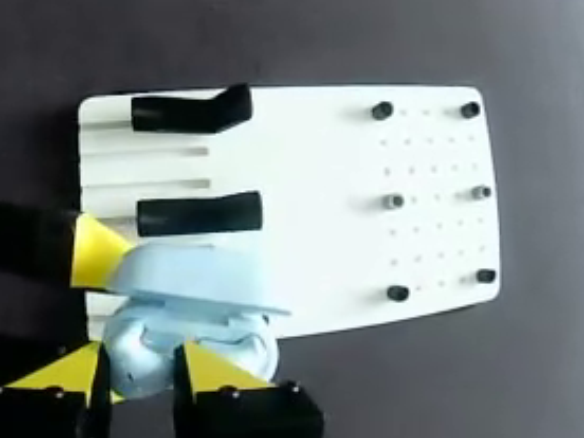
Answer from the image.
The spot at pixel (x=187, y=111) has a depth from the camera of 24.5 centimeters.
From the look of it, the spot at pixel (x=475, y=356) is 32.5 centimeters from the camera.
The distance between the lens and the spot at pixel (x=400, y=400) is 30.7 centimeters.
When the spot at pixel (x=513, y=365) and the spot at pixel (x=138, y=331) are compared by distance to the camera, the closer is the spot at pixel (x=138, y=331).
For the spot at pixel (x=136, y=409) versus the spot at pixel (x=199, y=384), the deeper object is the spot at pixel (x=136, y=409).
